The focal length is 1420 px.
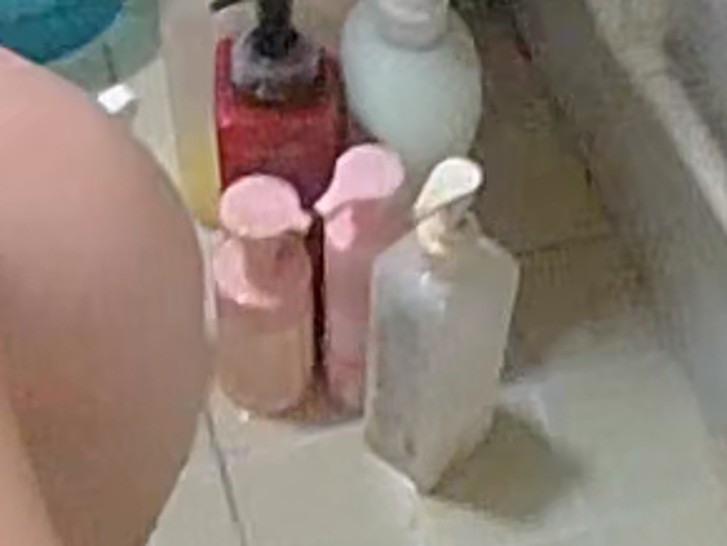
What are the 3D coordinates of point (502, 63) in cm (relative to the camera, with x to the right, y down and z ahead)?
(8.9, -13.4, 91.9)

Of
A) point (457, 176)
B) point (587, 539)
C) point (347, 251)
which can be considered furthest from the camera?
point (587, 539)

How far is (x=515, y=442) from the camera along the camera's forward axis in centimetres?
85.5

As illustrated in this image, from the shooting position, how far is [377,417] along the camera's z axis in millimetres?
801

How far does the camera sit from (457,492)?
0.84m

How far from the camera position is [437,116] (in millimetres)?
751

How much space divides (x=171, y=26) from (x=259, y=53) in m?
0.13

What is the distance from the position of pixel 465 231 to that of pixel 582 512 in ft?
0.72

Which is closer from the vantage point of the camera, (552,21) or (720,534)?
(720,534)

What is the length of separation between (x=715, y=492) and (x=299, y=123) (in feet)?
1.05

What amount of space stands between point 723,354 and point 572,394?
0.09 m

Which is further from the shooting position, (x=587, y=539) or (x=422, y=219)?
(x=587, y=539)

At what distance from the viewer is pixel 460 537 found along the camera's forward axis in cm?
82.7

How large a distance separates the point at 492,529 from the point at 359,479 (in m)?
0.08

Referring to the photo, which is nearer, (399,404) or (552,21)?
(399,404)

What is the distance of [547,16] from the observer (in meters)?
0.90

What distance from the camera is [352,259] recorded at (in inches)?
29.51

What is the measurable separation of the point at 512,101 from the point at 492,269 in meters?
0.23

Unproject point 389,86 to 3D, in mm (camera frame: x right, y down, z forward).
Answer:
(14, -98, 753)

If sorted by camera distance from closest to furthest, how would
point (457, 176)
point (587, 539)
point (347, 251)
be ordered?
point (457, 176) < point (347, 251) < point (587, 539)

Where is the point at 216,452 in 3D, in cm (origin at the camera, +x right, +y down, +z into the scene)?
(-8.7, 10.6, 83.8)

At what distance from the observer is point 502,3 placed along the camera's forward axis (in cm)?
91.7

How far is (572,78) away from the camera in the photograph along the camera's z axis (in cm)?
89.5
